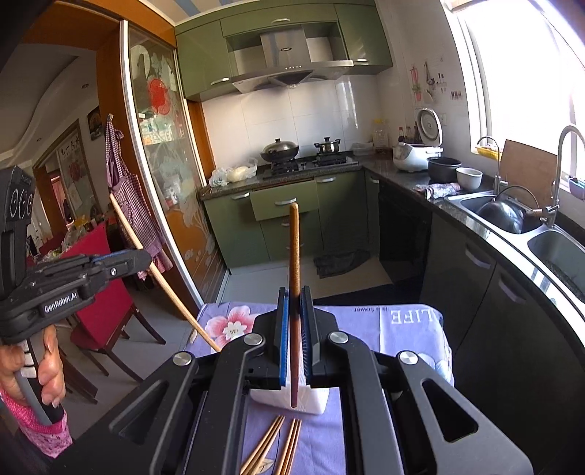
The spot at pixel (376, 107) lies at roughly 1.84 m from the camera.
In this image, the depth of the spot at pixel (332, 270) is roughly 1.82 m.
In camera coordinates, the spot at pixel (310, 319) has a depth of 0.09 m.
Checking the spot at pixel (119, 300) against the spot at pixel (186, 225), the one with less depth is the spot at pixel (119, 300).
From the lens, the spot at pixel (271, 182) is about 1.59 m away.
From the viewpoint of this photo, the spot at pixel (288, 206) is 1.58 m away.
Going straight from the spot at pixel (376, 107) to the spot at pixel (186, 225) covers 2.02 m.
